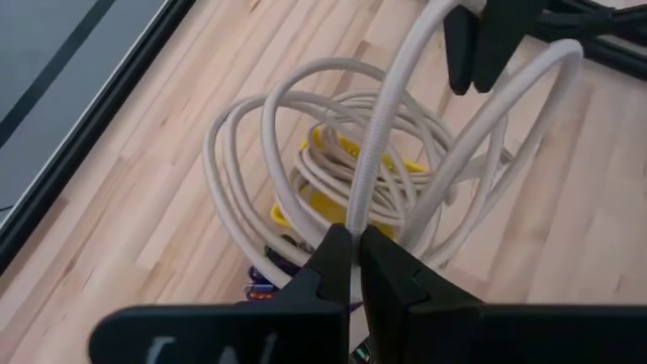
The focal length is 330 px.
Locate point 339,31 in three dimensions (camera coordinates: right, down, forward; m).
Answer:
(0.019, -0.221, 0.470)

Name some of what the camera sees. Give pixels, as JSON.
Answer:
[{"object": "cream USB cable", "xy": [376, 152]}]

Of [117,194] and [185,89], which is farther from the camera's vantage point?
[185,89]

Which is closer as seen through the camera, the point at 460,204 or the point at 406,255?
the point at 406,255

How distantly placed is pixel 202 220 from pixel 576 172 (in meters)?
0.48

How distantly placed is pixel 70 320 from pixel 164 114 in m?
0.27

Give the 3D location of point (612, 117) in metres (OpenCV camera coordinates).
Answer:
(0.392, -0.092, 0.443)

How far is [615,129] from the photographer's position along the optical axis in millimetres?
439

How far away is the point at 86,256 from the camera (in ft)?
1.28

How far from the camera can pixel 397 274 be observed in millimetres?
71

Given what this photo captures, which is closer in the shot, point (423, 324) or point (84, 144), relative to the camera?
point (423, 324)

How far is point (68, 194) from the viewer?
0.41 meters

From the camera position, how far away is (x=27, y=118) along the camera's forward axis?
1332 mm

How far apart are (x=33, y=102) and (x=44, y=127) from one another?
0.13m

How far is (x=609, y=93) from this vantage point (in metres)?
0.45

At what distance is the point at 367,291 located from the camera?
8.8 cm

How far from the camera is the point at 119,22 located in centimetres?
146.2

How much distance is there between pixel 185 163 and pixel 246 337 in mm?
424
